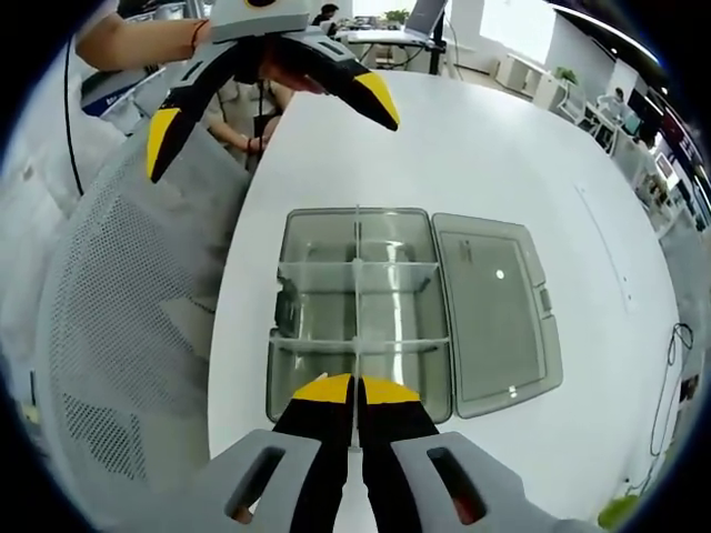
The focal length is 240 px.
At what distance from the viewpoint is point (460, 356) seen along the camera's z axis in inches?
5.88

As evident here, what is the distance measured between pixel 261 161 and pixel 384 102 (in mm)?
232

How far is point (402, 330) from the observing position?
0.611 ft

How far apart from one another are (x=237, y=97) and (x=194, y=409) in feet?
2.93

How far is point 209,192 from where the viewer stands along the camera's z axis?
0.22 meters

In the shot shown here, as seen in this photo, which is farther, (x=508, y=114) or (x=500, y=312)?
(x=508, y=114)

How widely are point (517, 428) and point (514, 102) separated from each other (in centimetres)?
81.6

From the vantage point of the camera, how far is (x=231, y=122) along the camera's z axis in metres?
0.63

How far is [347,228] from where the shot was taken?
20.2 cm

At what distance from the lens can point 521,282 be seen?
178 mm

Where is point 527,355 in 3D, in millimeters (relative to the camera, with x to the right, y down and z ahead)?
(143, 70, 150)

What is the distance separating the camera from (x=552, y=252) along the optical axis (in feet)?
0.72

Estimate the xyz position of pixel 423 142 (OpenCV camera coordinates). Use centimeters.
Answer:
(10.2, -19.5, 30.5)

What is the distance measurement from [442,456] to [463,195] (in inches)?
10.75

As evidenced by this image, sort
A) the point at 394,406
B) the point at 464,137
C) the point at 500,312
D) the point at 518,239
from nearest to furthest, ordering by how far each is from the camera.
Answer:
the point at 394,406 < the point at 500,312 < the point at 518,239 < the point at 464,137

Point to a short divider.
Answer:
(356, 356)

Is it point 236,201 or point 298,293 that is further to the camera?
point 236,201

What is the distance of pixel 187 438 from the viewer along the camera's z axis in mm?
132
